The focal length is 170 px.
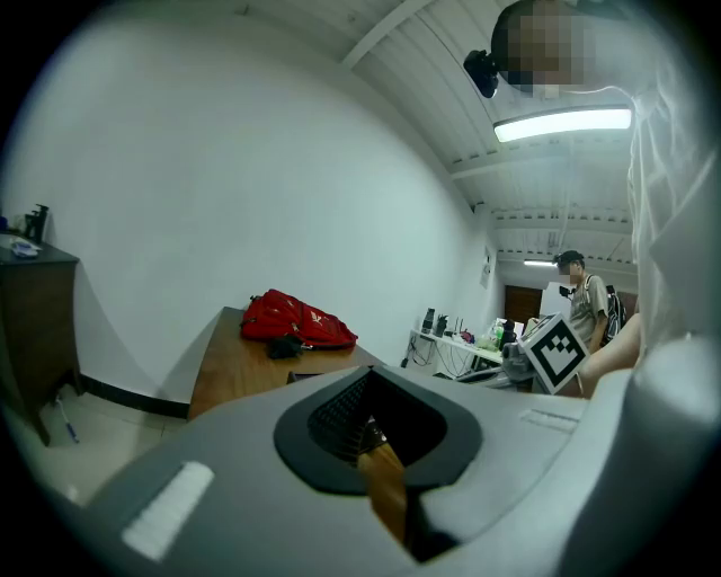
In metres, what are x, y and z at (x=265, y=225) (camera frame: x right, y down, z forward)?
(-0.496, -0.315, 0.765)

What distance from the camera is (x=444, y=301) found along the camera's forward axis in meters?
1.999

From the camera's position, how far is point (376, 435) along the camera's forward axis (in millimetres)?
218

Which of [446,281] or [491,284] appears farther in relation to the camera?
[491,284]

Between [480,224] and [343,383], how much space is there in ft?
10.210

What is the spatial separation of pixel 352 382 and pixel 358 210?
1.148 meters

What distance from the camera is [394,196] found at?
126.6 cm

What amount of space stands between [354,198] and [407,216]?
0.554m

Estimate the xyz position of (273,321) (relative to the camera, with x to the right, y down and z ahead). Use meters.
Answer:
(-0.312, 0.117, 0.544)

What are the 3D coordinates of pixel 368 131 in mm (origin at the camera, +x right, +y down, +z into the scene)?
(44, -1200, 1026)

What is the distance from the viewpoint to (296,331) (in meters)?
0.572

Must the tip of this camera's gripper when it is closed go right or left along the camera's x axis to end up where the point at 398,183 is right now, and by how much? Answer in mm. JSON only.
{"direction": "right", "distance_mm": 283}

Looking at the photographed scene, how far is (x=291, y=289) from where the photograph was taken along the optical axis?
893 mm

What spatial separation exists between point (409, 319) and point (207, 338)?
4.954ft

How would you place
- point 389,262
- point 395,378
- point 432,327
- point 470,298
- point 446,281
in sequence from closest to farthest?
point 395,378 < point 389,262 < point 432,327 < point 446,281 < point 470,298

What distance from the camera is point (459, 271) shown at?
2186 mm

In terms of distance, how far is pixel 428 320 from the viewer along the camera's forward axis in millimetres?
1569

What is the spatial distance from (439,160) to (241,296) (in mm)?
2397

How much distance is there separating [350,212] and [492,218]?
9.692 ft

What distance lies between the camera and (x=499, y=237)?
10.210 feet

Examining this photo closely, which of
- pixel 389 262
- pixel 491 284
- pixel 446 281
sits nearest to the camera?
pixel 389 262

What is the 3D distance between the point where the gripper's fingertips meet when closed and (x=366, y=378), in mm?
12

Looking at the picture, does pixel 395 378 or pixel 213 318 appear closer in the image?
pixel 395 378

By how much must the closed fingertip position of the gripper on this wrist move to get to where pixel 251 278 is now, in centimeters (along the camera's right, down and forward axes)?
(-56.7, -9.9, 65.4)

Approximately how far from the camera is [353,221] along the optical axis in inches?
42.06

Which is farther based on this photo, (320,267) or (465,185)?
(465,185)

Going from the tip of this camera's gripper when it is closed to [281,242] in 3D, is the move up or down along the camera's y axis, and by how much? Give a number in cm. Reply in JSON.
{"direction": "up", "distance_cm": 29.1}
